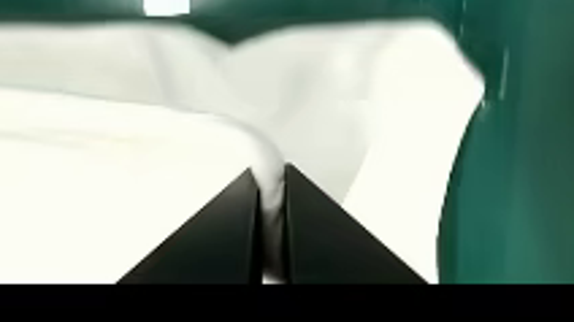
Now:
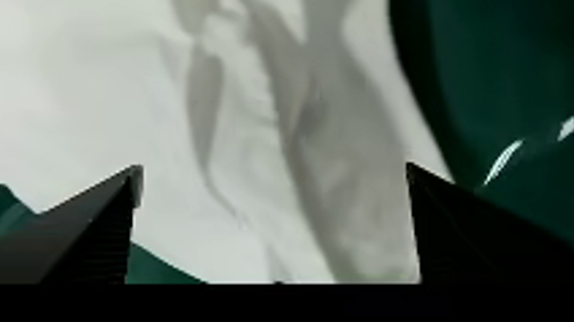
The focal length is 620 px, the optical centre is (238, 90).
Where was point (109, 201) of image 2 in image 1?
on the gripper
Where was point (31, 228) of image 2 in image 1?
on the gripper
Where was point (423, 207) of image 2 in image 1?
on the gripper
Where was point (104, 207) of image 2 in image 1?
on the gripper
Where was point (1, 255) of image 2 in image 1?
on the gripper
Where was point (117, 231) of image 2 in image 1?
on the gripper
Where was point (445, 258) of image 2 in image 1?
on the gripper
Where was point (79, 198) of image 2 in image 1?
on the gripper
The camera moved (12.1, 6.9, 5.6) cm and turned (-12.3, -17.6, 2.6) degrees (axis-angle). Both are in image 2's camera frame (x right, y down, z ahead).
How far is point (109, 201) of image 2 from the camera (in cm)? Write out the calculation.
In image 1: it moves with the camera, so can't triangulate
Depth ≈ 14.4 cm
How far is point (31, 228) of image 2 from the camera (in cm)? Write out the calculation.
In image 1: it moves with the camera, so can't triangulate
Depth ≈ 12.9 cm
